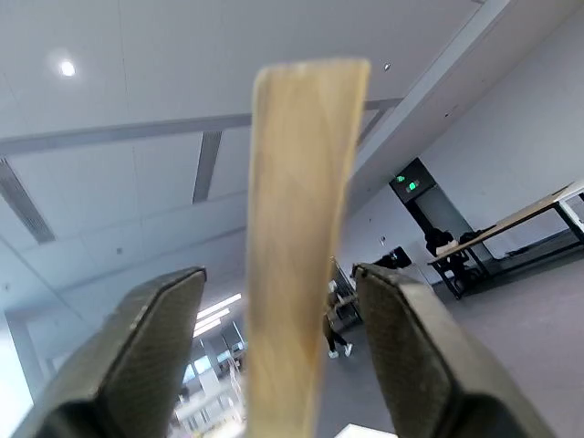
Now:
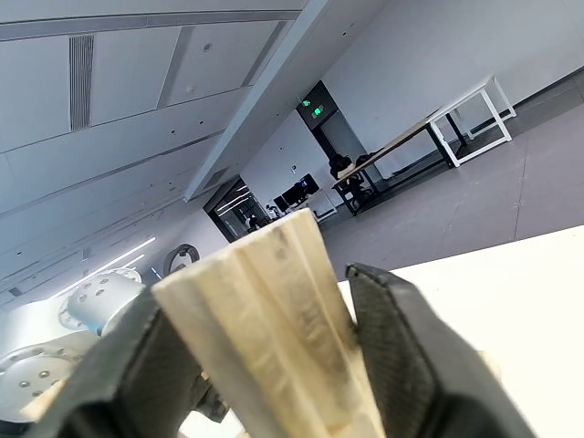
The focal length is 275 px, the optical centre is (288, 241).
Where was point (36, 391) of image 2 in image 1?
out of view
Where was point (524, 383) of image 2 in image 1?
out of view
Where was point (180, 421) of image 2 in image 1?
on the gripper
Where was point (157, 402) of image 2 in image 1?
on the gripper
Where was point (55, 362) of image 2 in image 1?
out of view
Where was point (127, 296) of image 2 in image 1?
out of view
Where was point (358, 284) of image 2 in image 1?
on the gripper
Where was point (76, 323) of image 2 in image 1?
out of view
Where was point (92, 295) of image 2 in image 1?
out of view
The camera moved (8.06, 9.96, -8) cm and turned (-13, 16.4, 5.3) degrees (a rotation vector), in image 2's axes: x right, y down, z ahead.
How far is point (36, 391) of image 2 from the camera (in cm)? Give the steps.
Match in image 1: out of view, so can't triangulate
Depth ~ 17.8 cm
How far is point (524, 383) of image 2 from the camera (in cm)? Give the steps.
Match in image 1: out of view, so can't triangulate
Depth ~ 22.7 cm
